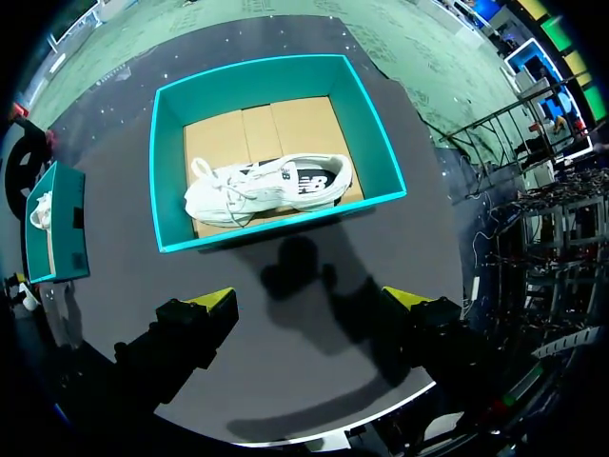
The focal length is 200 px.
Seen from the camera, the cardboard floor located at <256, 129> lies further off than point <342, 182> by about 98 mm.
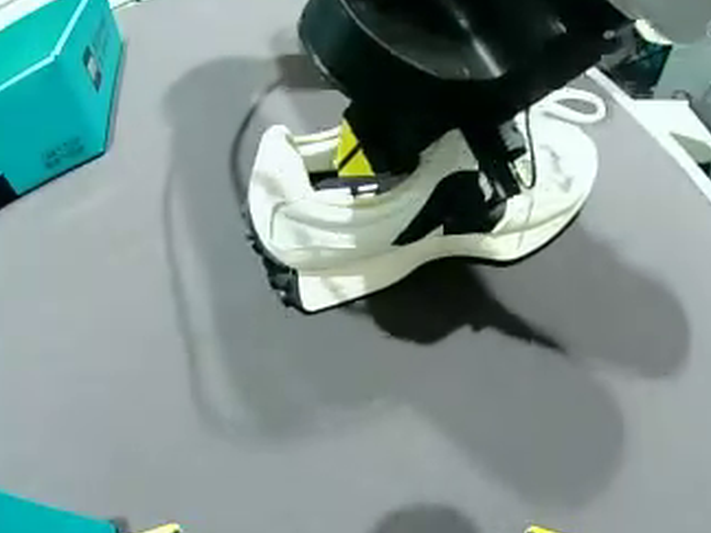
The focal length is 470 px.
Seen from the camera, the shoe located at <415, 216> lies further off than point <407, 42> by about 153 mm.
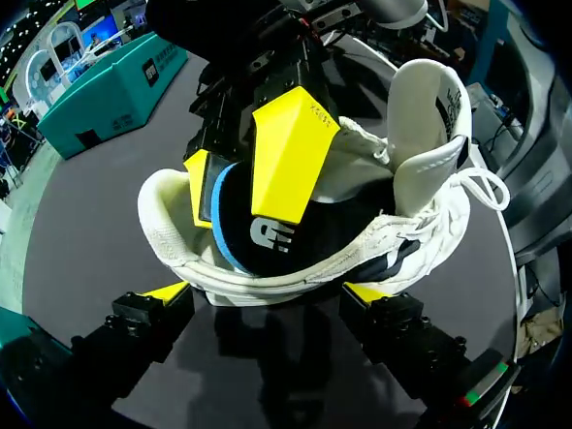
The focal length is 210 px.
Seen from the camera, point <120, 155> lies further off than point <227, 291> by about 159 mm.
